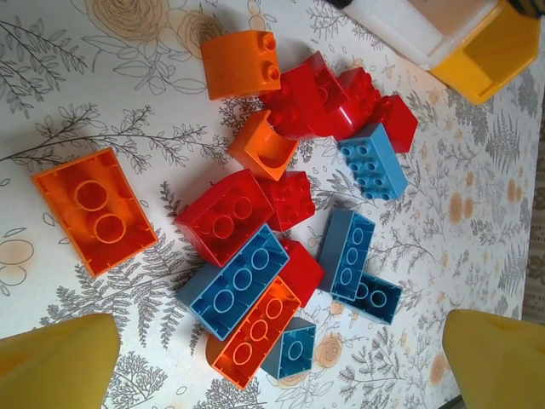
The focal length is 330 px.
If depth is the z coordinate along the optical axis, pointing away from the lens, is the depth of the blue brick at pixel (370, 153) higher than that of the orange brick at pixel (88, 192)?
Yes.
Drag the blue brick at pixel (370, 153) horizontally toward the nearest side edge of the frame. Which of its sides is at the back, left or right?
Left.
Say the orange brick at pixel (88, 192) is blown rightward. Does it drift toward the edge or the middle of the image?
The middle.
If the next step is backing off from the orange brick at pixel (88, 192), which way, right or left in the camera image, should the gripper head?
Right.
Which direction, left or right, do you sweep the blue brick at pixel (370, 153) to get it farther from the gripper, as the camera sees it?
Right.
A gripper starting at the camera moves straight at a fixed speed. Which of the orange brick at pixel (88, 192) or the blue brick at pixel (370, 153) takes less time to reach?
The orange brick.
